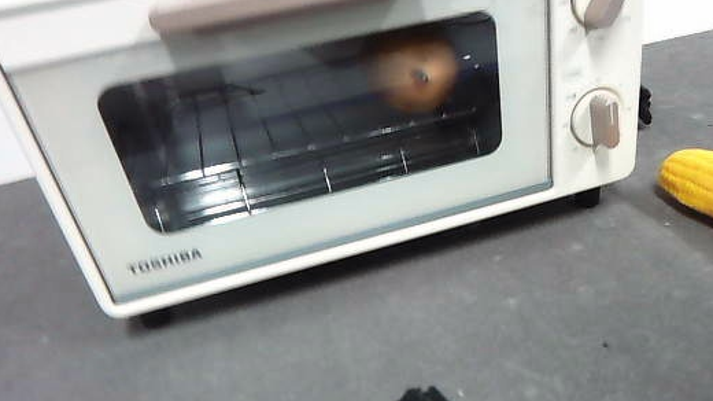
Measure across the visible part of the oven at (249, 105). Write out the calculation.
Real size ≈ 35.3 cm
Endpoints: (29, 160), (642, 8)
Size in the image = √((642 − 29)² + (160 − 8)²) = 632 px
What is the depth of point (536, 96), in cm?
39.1
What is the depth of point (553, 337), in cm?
34.8
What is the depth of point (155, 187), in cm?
34.7
